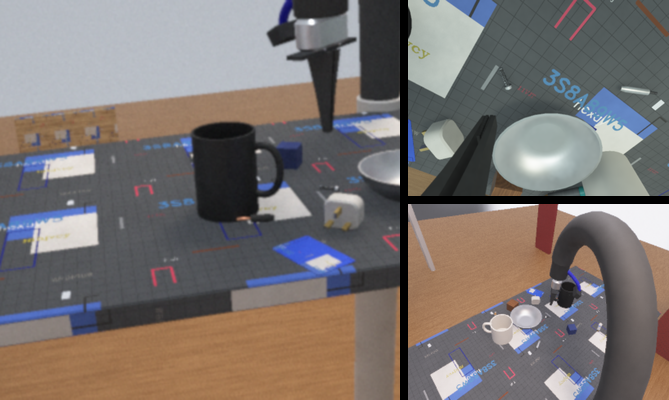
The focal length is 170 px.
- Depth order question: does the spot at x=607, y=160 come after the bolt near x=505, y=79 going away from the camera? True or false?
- true
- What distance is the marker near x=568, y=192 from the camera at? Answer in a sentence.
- The camera is 0.320 m from the marker near x=568, y=192.
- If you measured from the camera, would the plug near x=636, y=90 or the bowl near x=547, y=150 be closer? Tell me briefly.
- Should be the plug.
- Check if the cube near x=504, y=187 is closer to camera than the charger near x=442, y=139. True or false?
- false
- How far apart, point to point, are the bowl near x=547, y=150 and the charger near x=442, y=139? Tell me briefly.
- Straight line: 0.148 m.
